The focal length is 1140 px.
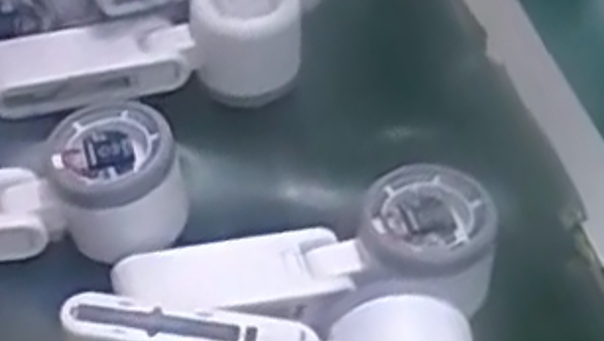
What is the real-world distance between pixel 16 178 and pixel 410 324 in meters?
0.18

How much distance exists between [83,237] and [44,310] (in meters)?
0.04

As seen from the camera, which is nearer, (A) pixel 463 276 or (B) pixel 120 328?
(B) pixel 120 328

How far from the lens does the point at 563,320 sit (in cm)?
53.3

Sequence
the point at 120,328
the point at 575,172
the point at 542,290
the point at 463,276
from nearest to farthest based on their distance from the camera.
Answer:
the point at 120,328, the point at 463,276, the point at 542,290, the point at 575,172

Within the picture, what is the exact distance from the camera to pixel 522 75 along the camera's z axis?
668mm

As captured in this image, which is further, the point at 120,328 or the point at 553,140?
the point at 553,140

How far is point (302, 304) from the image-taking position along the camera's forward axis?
0.48 metres

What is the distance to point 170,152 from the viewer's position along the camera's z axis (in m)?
0.49

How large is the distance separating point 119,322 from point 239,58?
0.586 ft

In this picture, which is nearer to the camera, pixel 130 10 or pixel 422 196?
pixel 422 196

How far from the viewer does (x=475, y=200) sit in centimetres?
50.4

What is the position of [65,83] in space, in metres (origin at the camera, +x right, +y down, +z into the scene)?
(-0.114, -0.042, 0.544)

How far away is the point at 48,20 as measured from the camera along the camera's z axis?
0.57 meters

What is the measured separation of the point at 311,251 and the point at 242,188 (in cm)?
8.0

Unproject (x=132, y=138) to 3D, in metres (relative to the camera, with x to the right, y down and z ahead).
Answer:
(-0.073, -0.014, 0.492)

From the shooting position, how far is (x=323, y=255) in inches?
19.87

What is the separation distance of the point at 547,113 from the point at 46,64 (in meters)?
0.28

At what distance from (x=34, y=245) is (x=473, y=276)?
0.625ft

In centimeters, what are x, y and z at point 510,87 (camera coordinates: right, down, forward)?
(11.3, -4.5, 64.6)

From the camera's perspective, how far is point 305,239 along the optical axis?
0.51m

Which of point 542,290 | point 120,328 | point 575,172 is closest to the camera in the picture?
point 120,328

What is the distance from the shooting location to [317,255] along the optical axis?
504mm
